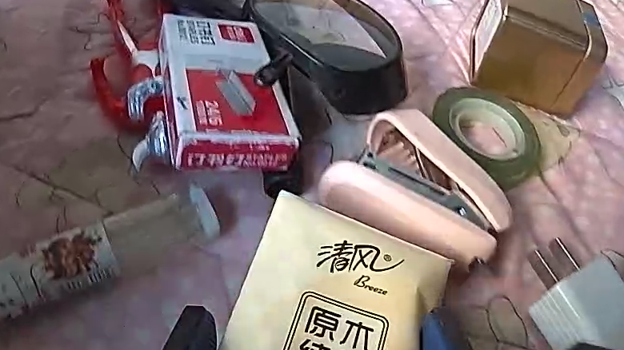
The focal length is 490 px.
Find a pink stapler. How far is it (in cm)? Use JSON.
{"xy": [439, 202], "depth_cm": 15.2}
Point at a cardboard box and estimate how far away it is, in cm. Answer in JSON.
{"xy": [226, 120], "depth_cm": 14.4}
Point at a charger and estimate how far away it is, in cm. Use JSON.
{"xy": [586, 304], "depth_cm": 13.3}
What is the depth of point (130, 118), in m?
0.170
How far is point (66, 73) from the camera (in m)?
0.187
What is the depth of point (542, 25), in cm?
18.5
